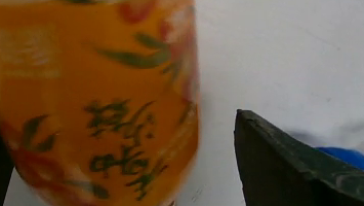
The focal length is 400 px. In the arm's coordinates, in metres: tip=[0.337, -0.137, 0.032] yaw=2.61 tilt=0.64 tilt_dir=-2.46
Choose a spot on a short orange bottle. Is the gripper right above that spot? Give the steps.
Short orange bottle: pixel (90, 90)
Going straight down, the gripper lands at: (114, 100)
Gap right in the picture ≈ -0.018 m
Gap up in the picture ≈ 0.028 m
Picture right, in the arm's axes = (cos(yaw), sin(yaw)) = (cos(2.61), sin(2.61)) = (-0.862, 0.507)
Picture up, in the arm's axes = (-sin(yaw), cos(yaw)) = (-0.507, -0.862)
Move = gap right * picture right + gap up * picture up = -0.018 * (-0.862, 0.507) + 0.028 * (-0.507, -0.862) = (0.001, -0.033) m
Goal = tip + move = (0.337, -0.137) + (0.001, -0.033) = (0.338, -0.170) m
Length of the move = sqrt(0.001^2 + (-0.033)^2) = 0.033 m
Lined up (within 0.02 m)? 0.033 >= 0.02, so no
